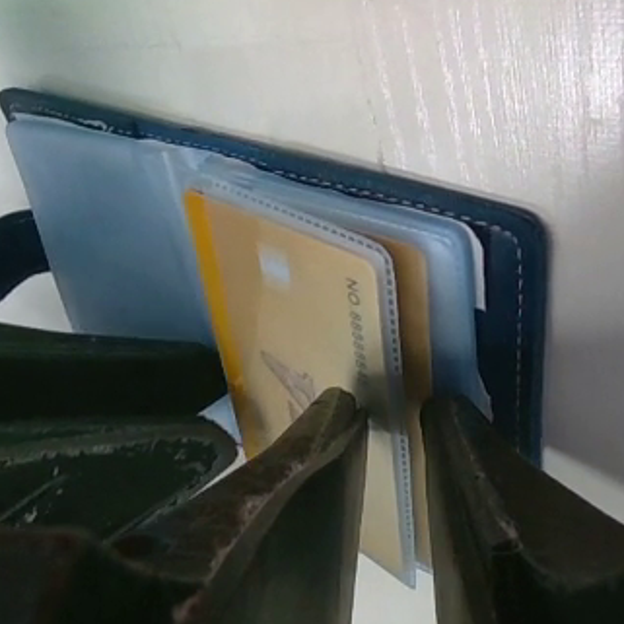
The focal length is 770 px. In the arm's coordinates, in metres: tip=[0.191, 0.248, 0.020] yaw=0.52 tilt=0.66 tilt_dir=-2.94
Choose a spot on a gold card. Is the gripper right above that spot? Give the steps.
Gold card: pixel (300, 288)
Where the gripper would land: (396, 402)
Gap right in the image ≈ -0.024 m
Gap up in the image ≈ 0.017 m
Image right, in the arm's axes = (cos(yaw), sin(yaw)) = (cos(0.52), sin(0.52)) = (0.868, 0.497)
Image up, in the arm's axes = (-sin(yaw), cos(yaw)) = (-0.497, 0.868)
Move = gap right * image right + gap up * image up = -0.024 * (0.868, 0.497) + 0.017 * (-0.497, 0.868) = (-0.029, 0.003) m
Goal = tip + move = (0.191, 0.248) + (-0.029, 0.003) = (0.162, 0.251) m
Length of the move = sqrt((-0.029)^2 + 0.003^2) = 0.029 m
Lined up (within 0.02 m)? 0.029 >= 0.02, so no
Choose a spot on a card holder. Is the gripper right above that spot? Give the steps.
Card holder: pixel (512, 331)
Where the gripper would land: (396, 402)
Gap right in the image ≈ 0.019 m
Gap up in the image ≈ 0.024 m
Image right, in the arm's axes = (cos(yaw), sin(yaw)) = (cos(0.52), sin(0.52)) = (0.868, 0.497)
Image up, in the arm's axes = (-sin(yaw), cos(yaw)) = (-0.497, 0.868)
Move = gap right * image right + gap up * image up = 0.019 * (0.868, 0.497) + 0.024 * (-0.497, 0.868) = (0.005, 0.030) m
Goal = tip + move = (0.191, 0.248) + (0.005, 0.030) = (0.196, 0.278) m
Length of the move = sqrt(0.005^2 + 0.030^2) = 0.030 m
Lined up (within 0.02 m)? 0.030 >= 0.02, so no
